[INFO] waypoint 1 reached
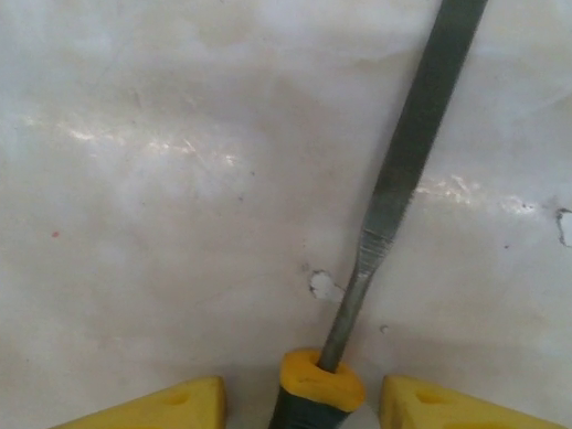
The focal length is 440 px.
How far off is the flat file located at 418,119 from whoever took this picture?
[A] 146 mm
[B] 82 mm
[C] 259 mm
[B] 82 mm
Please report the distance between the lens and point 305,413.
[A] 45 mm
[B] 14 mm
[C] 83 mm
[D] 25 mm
[C] 83 mm
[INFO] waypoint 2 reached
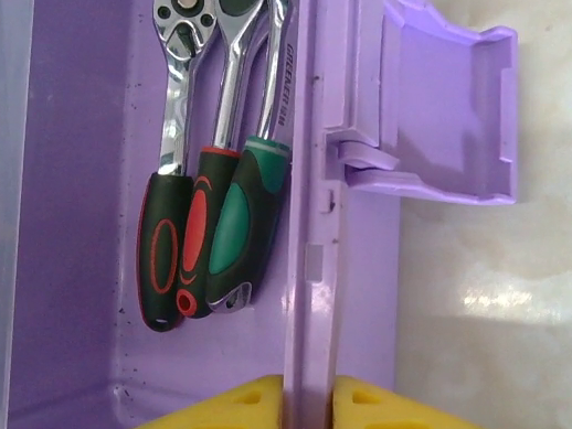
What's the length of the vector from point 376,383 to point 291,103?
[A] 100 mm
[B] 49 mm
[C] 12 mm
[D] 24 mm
[A] 100 mm
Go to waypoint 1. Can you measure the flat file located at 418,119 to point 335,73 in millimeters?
18 mm
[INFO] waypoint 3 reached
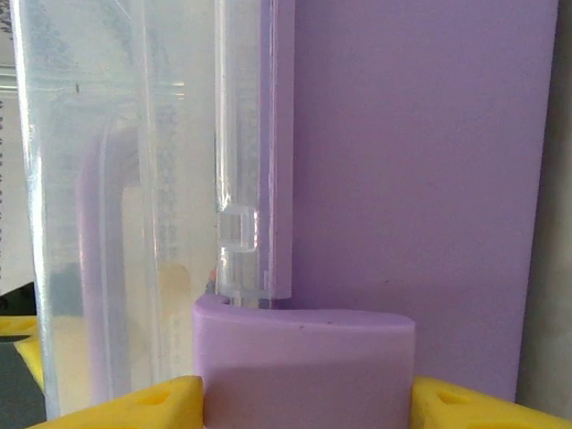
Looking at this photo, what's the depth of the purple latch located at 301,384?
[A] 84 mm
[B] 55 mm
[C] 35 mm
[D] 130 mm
[A] 84 mm
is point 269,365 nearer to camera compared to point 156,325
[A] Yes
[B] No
[A] Yes
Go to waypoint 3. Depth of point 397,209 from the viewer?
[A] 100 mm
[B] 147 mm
[A] 100 mm
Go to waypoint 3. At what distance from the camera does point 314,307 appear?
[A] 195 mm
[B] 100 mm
[B] 100 mm
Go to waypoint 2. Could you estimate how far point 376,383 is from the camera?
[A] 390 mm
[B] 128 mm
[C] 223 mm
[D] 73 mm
[B] 128 mm
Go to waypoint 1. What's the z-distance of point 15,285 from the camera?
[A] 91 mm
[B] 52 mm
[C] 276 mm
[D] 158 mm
[A] 91 mm
